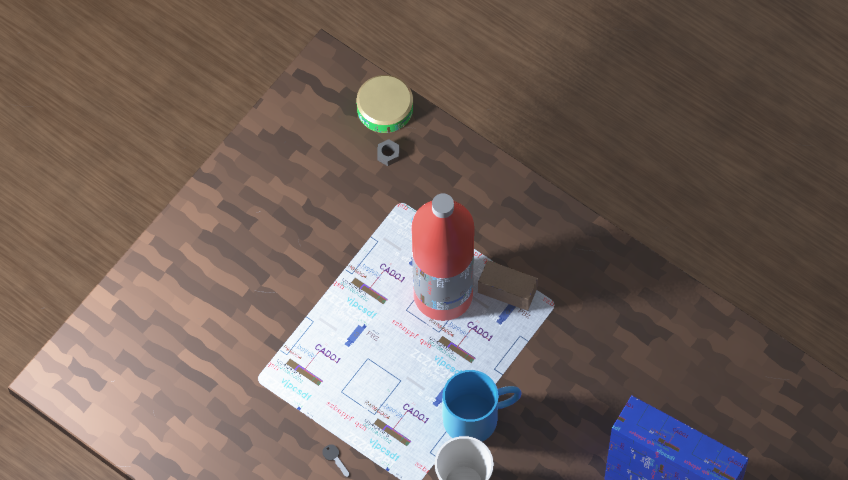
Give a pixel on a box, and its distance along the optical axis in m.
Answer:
(507,285), 4.183 m

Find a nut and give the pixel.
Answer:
[388,159]

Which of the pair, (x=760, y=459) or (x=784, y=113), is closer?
(x=760, y=459)

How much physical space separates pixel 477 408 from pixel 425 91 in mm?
1227

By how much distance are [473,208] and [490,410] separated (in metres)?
0.325

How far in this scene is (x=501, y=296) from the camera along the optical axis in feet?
13.784

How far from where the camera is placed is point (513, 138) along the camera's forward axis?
17.107ft

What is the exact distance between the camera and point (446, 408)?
4051 mm

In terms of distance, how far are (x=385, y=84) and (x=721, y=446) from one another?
81.4 centimetres

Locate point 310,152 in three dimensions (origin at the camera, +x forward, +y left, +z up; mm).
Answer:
(4322, 171, 132)

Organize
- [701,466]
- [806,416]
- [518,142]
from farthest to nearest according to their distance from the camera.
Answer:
[518,142] → [806,416] → [701,466]

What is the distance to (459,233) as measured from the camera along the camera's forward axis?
3.981m

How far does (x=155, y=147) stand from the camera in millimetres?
5212

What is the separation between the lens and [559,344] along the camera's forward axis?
164.94 inches

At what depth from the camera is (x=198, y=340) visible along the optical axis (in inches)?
165.21

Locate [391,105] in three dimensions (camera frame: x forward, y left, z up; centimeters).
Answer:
(431.5, 4.9, 20.2)

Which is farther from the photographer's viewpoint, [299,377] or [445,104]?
[445,104]

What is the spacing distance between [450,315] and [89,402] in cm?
53.9

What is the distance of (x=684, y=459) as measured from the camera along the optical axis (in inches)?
153.33
